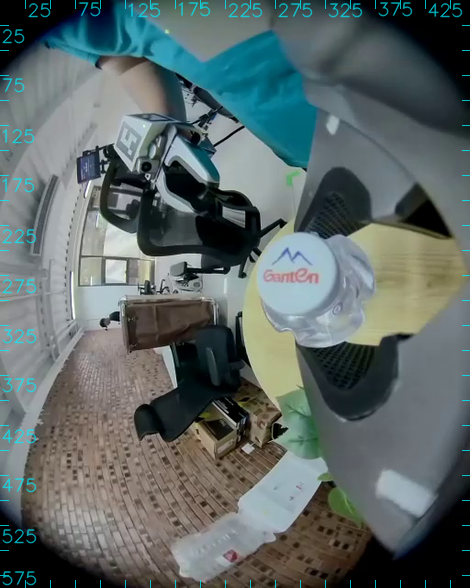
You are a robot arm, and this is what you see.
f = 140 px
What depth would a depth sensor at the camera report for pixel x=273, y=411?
101 cm

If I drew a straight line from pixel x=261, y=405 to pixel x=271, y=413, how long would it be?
13 cm

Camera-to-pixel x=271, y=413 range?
98 cm

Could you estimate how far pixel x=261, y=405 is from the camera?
108 cm

